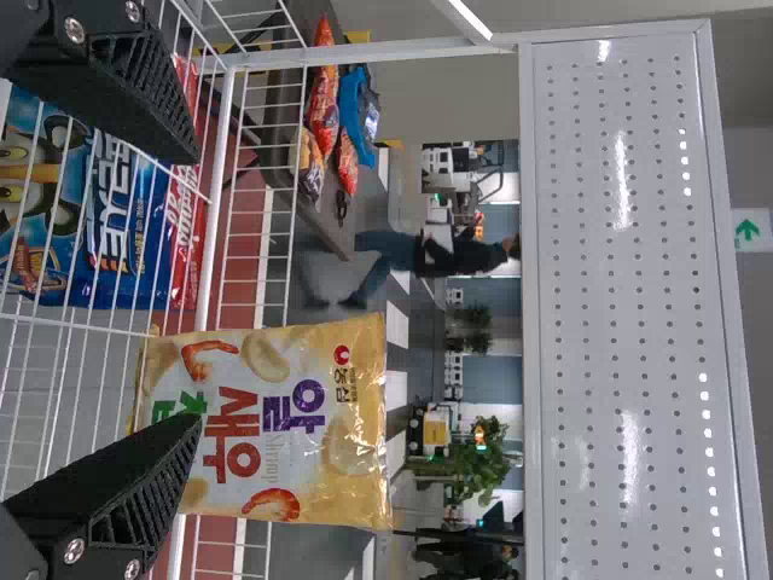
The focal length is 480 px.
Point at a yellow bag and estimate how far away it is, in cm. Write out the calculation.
Location: (288, 399)
Edge pixels: (258, 330), (265, 519)
Size in the image = sqrt((265 - 258)^2 + (519 - 330)^2) = 189 px
Real size: about 16.0 cm
Depth = focal length * real size / size in the image = 480 * 16.0 / 189 = 40.6 cm
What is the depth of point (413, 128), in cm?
242.8
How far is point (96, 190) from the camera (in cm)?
44.8
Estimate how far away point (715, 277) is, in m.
0.435
